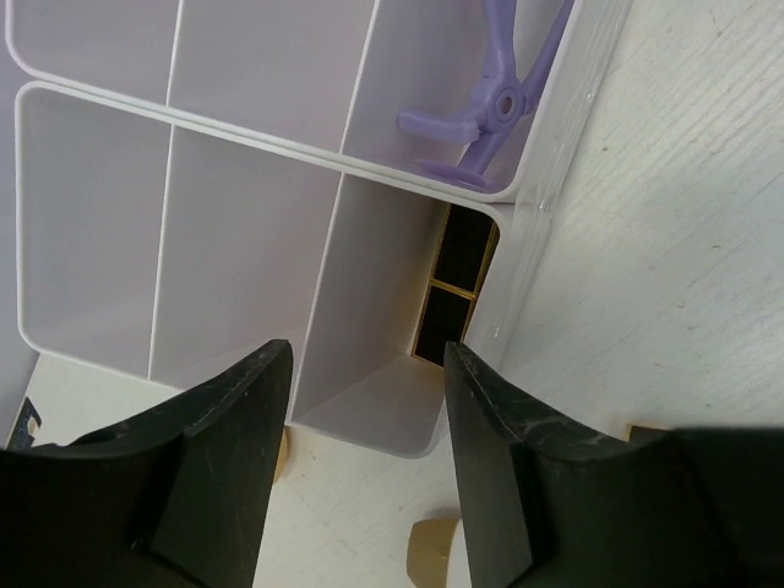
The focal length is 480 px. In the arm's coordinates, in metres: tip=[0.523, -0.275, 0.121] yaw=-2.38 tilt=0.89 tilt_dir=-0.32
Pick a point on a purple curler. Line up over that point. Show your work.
Purple curler: pixel (502, 98)
Spot straight below the gripper: (462, 316)
Error right in the image ≈ 0.031 m
Error up in the image ≈ 0.080 m
Image right, in the arm's axes = (cos(yaw), sin(yaw)) = (cos(-2.38), sin(-2.38)) = (-0.724, -0.690)
Image up, in the arm's axes = (-sin(yaw), cos(yaw)) = (0.690, -0.724)
Move = error right × image right + error up × image up = 0.031 × (-0.724, -0.690) + 0.080 × (0.690, -0.724) = (0.033, -0.079) m
New position = tip + move = (0.523, -0.275) + (0.033, -0.079) = (0.556, -0.354) m
Length of the move = √(0.033² + (-0.079)²) = 0.086 m
Lined up to begin with (within 0.02 m)? 0.086 ≥ 0.02, so no
